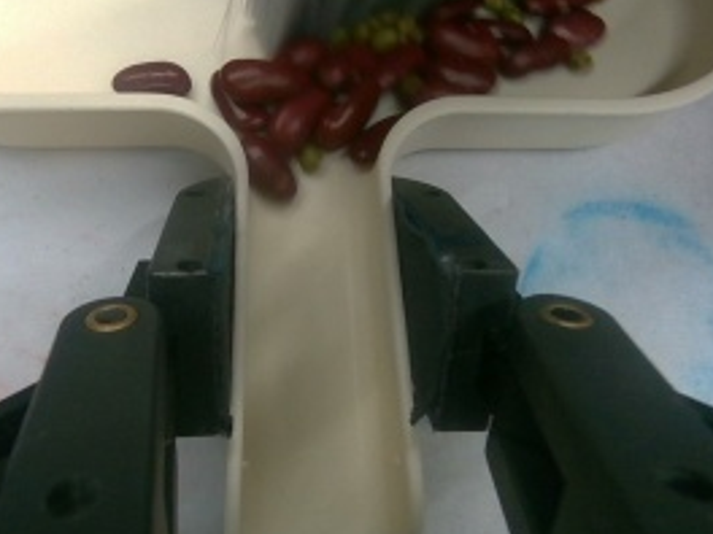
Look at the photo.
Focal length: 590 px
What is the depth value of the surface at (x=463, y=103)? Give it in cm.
9.7
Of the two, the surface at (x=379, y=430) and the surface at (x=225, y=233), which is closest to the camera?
surface at (x=225, y=233)
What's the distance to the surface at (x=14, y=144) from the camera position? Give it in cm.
9.7
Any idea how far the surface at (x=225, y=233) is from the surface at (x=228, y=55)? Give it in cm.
5.6
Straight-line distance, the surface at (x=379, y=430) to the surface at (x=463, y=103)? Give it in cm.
5.4
